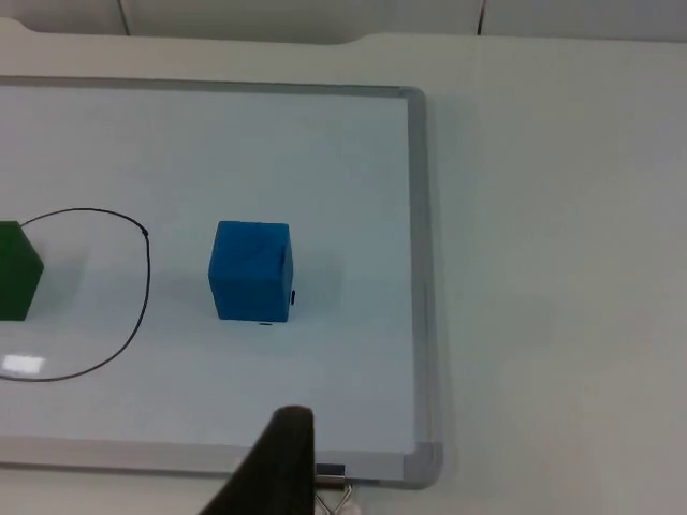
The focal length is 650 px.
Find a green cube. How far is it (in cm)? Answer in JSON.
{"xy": [19, 262], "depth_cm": 45.9}
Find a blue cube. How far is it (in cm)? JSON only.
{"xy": [251, 262], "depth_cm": 43.2}
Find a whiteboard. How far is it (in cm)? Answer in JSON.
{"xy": [183, 158], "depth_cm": 57.5}
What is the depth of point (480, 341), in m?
0.45
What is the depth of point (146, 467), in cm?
39.6
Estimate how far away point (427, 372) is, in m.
0.44
